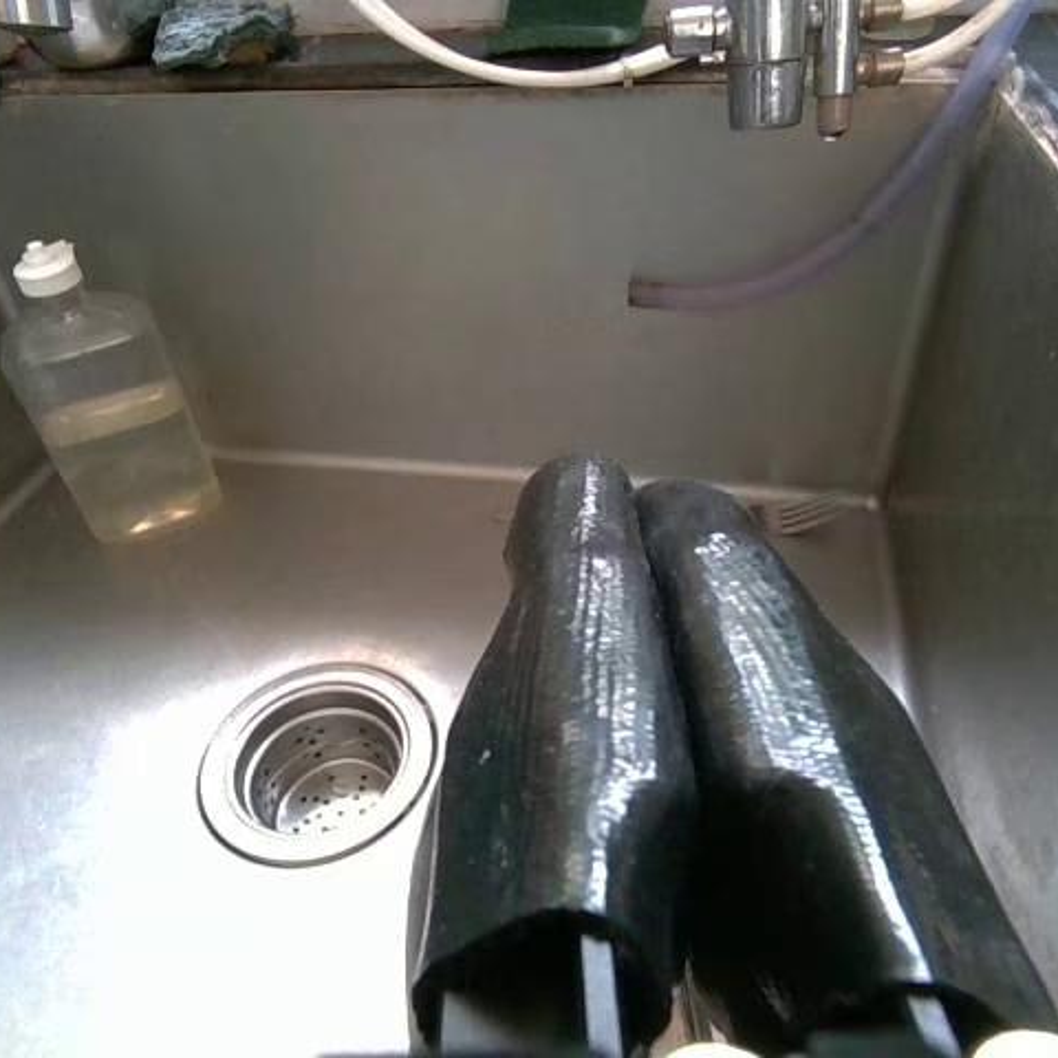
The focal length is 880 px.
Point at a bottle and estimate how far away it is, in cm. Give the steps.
Position in the image: (100, 402)
Endpoints: (27, 243), (168, 525)
Size in pixels = √((168 − 27)² + (525 − 243)²) = 315 px
True size ≈ 16.8 cm
Distance from the camera = focal length × true size ÷ size in pixels = 880 × 16.8 ÷ 315 = 46.9 cm
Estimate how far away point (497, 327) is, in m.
0.479
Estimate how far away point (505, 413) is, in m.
0.513
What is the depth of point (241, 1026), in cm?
32.0
